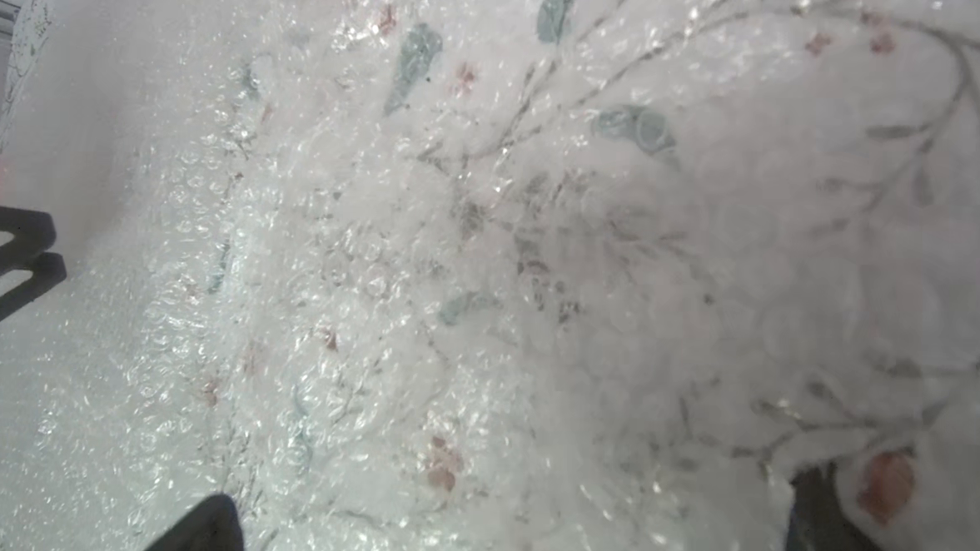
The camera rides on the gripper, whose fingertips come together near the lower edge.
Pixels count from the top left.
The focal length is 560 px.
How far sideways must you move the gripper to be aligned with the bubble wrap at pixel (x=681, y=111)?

3.6 cm right

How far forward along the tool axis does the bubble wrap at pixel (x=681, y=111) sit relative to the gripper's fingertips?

6.0 cm

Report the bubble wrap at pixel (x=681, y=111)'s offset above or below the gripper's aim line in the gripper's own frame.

5.1 cm up

